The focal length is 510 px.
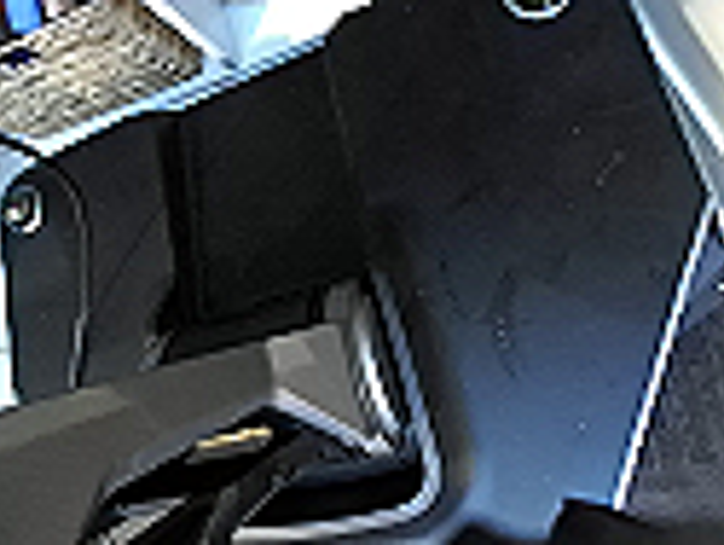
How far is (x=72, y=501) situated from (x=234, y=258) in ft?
1.228

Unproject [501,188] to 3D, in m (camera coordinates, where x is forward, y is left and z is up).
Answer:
(0.401, -0.105, 0.064)

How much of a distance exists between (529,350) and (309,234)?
8.35 inches

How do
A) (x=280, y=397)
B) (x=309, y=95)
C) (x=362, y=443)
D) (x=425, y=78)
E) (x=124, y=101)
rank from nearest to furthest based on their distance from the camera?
1. (x=280, y=397)
2. (x=362, y=443)
3. (x=425, y=78)
4. (x=309, y=95)
5. (x=124, y=101)

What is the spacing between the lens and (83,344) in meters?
0.487

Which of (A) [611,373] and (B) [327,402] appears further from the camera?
(A) [611,373]

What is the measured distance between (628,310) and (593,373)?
0.163ft

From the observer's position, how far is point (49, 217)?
1.704 ft

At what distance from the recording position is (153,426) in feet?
0.515

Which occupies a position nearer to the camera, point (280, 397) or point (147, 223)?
point (280, 397)

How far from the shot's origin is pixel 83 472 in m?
0.127

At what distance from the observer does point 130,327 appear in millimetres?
474

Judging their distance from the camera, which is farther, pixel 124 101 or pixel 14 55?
pixel 124 101

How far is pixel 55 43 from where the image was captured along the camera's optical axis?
53.0 cm

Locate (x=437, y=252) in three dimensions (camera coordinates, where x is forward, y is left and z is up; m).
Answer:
(0.406, -0.058, 0.016)

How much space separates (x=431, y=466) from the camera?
14.12 inches

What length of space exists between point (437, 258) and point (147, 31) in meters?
0.441

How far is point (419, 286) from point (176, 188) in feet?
0.892

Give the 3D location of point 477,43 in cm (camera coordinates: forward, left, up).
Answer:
(41.9, -9.2, 18.4)

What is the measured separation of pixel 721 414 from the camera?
0.612 m

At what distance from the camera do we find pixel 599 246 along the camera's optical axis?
14.85 inches

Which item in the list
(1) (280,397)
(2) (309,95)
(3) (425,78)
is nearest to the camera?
(1) (280,397)

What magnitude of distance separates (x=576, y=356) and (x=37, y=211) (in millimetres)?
538
